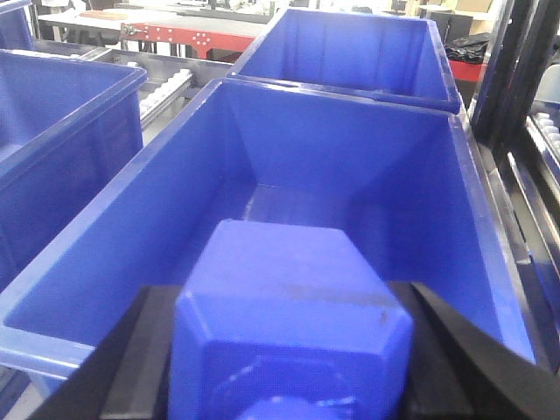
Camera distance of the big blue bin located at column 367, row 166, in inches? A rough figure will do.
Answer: 26 in
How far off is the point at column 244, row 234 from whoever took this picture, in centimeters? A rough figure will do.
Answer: 11 cm
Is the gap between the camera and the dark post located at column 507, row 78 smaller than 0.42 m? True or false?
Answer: false
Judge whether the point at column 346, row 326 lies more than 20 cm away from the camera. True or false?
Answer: false
